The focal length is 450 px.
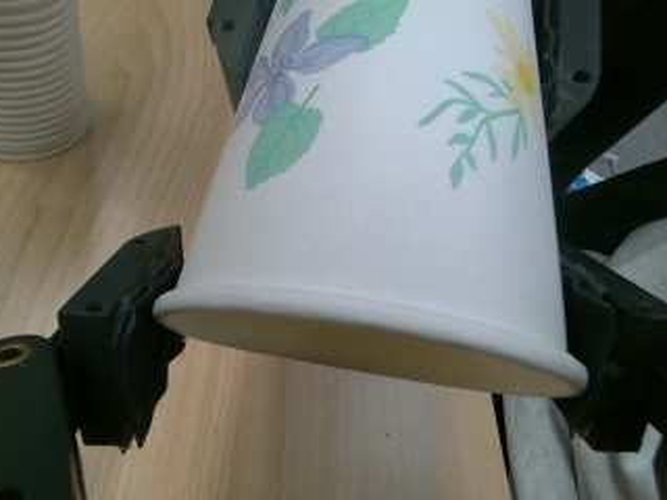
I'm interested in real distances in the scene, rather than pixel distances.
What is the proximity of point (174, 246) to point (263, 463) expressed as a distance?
14.6cm

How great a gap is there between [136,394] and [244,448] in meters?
0.144

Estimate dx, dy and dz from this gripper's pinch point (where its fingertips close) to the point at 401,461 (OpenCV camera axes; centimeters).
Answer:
(3.2, 9.8, 10.5)

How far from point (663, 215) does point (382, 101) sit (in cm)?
35.1

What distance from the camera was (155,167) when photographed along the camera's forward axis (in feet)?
0.868

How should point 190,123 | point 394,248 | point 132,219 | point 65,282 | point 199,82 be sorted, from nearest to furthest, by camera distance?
point 394,248 → point 65,282 → point 132,219 → point 190,123 → point 199,82

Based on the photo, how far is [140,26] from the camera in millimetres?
336

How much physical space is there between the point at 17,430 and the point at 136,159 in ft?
0.795

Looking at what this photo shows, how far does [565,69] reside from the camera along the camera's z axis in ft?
0.285

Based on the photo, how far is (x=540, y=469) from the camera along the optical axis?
0.778 feet

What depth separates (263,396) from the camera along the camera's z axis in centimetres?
21.1

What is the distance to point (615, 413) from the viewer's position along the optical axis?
0.236 feet

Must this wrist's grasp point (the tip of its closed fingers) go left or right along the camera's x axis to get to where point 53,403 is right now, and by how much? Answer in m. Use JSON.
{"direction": "left", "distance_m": 0.034}

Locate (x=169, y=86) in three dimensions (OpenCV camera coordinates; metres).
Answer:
(-0.115, -0.115, 0.308)

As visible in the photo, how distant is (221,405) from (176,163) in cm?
14.9

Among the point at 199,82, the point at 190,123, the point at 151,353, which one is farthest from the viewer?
the point at 199,82

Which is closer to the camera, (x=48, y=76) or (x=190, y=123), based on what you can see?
(x=48, y=76)

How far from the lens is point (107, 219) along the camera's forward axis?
0.768 feet

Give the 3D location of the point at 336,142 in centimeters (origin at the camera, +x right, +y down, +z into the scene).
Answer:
(0.0, -1.3, 5.5)

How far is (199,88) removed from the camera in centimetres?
31.8

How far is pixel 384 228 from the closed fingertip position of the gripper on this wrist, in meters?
0.062

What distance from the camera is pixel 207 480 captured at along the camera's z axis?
183mm

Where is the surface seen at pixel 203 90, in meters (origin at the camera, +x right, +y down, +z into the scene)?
(-0.094, -0.114, 0.317)

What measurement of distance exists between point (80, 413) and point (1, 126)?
8.69 inches

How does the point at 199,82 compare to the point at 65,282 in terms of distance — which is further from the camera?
the point at 199,82

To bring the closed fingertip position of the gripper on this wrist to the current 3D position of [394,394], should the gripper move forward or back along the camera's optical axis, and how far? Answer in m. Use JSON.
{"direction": "forward", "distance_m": 0.123}

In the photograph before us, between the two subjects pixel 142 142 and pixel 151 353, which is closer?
pixel 151 353
